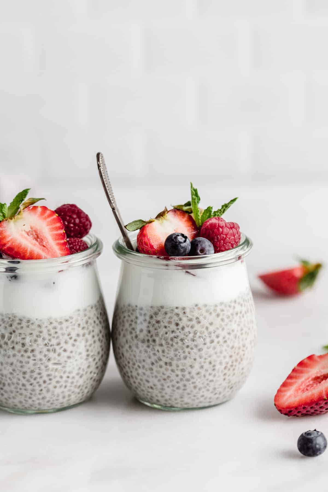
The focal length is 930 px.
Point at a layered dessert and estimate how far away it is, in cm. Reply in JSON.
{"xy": [185, 312], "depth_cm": 50.8}
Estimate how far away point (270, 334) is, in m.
0.652
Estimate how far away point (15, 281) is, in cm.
50.5
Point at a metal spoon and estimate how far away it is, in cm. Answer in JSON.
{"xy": [111, 198], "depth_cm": 51.9}
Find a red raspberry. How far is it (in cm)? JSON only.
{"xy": [220, 233], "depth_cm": 50.3}
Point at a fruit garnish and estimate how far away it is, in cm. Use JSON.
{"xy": [162, 230], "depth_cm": 51.2}
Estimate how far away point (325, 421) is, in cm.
52.2
